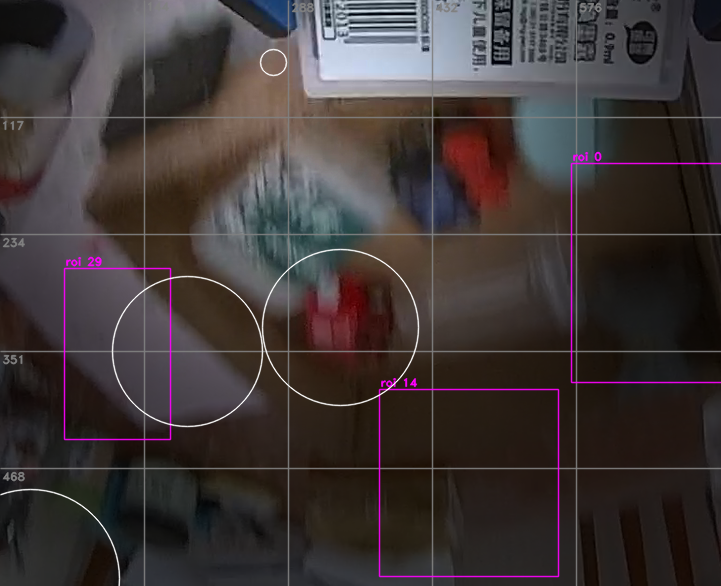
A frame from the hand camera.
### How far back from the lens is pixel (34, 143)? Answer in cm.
21.0 cm.

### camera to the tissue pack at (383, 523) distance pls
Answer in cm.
58.2 cm.

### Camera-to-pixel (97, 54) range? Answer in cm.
31.8 cm.

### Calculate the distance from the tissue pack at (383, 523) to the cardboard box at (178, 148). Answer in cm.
41.5 cm.

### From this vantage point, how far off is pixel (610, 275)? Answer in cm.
35.3 cm.

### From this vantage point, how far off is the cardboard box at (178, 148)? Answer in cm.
26.6 cm.

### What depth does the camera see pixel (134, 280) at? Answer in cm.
44.7 cm.

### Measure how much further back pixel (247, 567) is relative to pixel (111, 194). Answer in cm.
95.7 cm.

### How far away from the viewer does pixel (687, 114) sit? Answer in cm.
21.9 cm.

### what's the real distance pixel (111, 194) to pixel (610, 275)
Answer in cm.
25.0 cm.

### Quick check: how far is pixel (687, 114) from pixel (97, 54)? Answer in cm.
27.3 cm.

